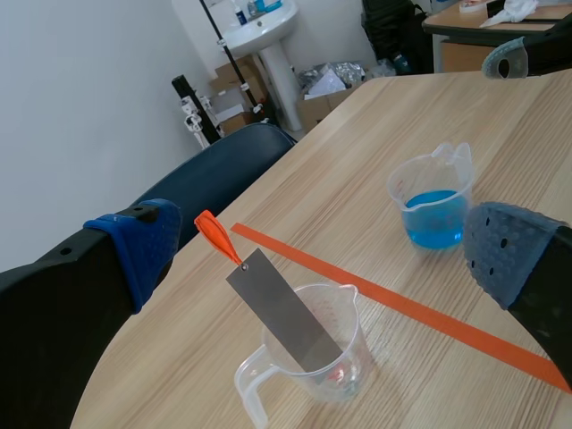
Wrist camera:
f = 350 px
Q: Report the depth value at pixel (x=151, y=361). Report lengths in centimetres. Reply in plain English.
A: The distance between the lens and pixel (x=151, y=361) is 47.5 centimetres.
Q: Tell me how far into the scene pixel (x=260, y=101) sits, measured from the camera. Report lengths in centimetres. Reply in plain English.
A: Pixel (x=260, y=101) appears at a camera distance of 256.3 centimetres.
Q: Is the gap between the camera and pixel (x=140, y=359) smaller than 100 centimetres? Answer yes or no.
A: yes
Q: Not the pixel distance, the real one: how far is pixel (x=151, y=361) from pixel (x=260, y=101)? Report lengths in centimetres. Reply in plain English.
A: The direct distance between pixel (x=151, y=361) and pixel (x=260, y=101) works out to 234.3 centimetres.
Q: How far into the scene is pixel (x=7, y=159), counting from the camera? Report lengths in centimetres. Reply in plain English.
A: Pixel (x=7, y=159) is at a depth of 103.2 centimetres.
Q: What depth would a depth sensor at the camera report for pixel (x=164, y=33)? Report lengths in centimetres. Reply in plain English.
A: Looking through the camera, pixel (x=164, y=33) is about 197.6 centimetres away.
Q: Estimate how far from the lens pixel (x=178, y=29) is. Report lengths in centimetres. Reply in plain English.
A: Pixel (x=178, y=29) appears at a camera distance of 214.0 centimetres.
